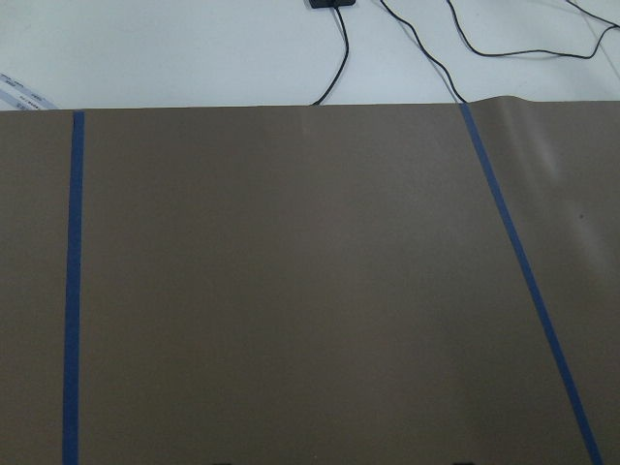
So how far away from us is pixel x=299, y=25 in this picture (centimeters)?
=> Roughly 65.3 centimeters from the viewpoint.
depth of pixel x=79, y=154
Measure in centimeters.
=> Approximately 39.7 centimeters.
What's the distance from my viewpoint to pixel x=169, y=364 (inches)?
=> Around 13.4 inches.
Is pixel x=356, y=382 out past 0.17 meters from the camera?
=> Yep.
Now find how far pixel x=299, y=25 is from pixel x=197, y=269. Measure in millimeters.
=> It's about 441 millimeters.
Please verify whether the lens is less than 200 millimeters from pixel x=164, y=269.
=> Nope.
